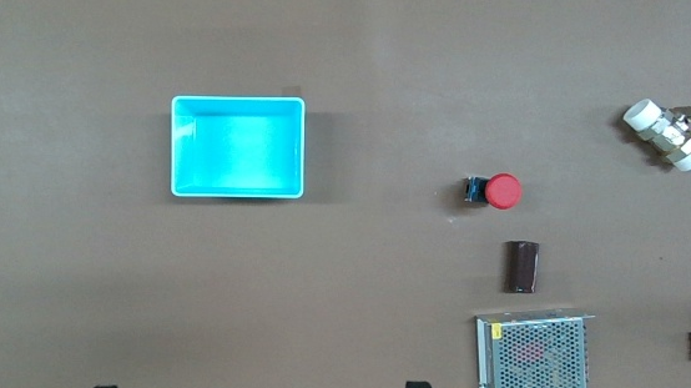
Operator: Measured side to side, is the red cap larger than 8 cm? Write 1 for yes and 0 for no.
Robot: 0
